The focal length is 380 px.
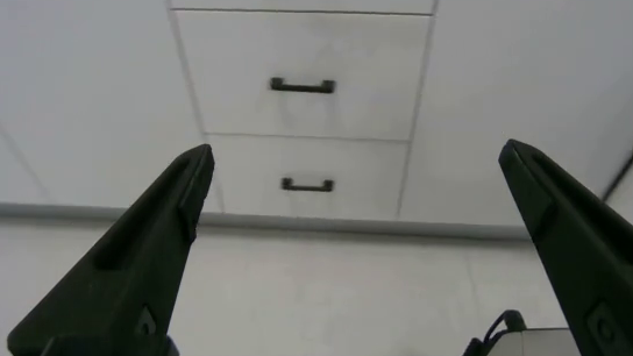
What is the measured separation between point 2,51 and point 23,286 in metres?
0.487

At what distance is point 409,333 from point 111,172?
0.669 meters

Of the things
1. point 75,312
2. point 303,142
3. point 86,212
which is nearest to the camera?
point 75,312

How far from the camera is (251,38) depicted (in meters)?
0.564

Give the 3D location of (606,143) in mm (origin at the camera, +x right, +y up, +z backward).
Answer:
(511, 60, -638)

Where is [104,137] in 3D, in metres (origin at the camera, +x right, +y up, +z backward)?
(-0.393, 0.074, -0.716)

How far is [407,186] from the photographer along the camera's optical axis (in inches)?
28.45

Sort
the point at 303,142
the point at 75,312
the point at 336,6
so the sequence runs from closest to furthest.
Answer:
1. the point at 75,312
2. the point at 336,6
3. the point at 303,142

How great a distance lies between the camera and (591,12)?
1.632 feet

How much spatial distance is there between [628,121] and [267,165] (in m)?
0.630

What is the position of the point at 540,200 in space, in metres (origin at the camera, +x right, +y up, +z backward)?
(0.064, -0.006, -0.104)

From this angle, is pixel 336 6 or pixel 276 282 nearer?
pixel 336 6

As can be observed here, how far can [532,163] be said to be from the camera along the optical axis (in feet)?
0.372

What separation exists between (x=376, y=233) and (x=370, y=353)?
0.274 m

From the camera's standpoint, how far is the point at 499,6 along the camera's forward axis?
0.500 m

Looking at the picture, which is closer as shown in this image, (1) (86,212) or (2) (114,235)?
(2) (114,235)

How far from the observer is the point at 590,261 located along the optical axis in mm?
84

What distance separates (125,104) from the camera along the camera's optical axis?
661 mm

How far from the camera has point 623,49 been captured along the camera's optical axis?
530 mm

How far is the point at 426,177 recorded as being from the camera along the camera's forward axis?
70.6cm

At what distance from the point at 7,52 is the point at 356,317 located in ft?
2.485

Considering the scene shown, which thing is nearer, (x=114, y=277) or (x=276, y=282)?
(x=114, y=277)

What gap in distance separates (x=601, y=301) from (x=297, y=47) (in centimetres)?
54.0
